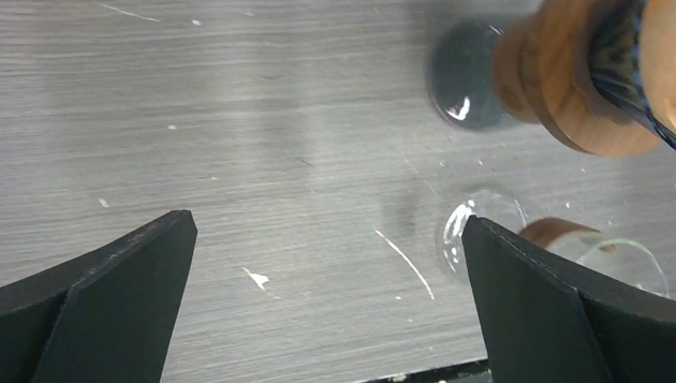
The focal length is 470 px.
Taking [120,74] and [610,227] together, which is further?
[610,227]

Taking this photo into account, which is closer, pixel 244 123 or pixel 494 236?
pixel 494 236

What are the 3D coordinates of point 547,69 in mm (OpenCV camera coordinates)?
(100, -58, 218)

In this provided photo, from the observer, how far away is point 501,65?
273 millimetres

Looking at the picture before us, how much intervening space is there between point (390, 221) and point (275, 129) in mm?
115

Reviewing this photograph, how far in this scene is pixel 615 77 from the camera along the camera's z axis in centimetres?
19.3

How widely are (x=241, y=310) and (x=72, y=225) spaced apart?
132 mm

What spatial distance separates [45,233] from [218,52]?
6.65 inches

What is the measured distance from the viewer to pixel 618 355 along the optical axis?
0.071 meters

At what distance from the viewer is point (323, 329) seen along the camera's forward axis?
1.210 feet

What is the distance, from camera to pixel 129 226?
32.1 cm

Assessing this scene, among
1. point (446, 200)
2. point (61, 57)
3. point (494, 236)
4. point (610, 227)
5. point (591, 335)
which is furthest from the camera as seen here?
point (610, 227)

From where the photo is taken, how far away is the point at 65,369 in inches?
3.16

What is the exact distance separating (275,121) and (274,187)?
1.88 inches

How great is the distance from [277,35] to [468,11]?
0.491ft

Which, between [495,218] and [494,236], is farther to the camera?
[495,218]

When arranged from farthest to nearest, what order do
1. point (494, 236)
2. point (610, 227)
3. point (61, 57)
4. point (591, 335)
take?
point (610, 227) > point (61, 57) > point (494, 236) > point (591, 335)

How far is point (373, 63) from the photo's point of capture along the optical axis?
342 mm

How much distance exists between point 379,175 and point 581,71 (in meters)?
0.168

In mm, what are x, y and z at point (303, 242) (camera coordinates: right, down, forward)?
(-26, 39, 353)

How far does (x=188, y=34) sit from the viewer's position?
1.011 ft

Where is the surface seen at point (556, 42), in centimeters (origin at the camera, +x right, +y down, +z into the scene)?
(10.4, -7.1, 21.7)

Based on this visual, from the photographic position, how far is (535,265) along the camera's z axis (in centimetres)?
10.0
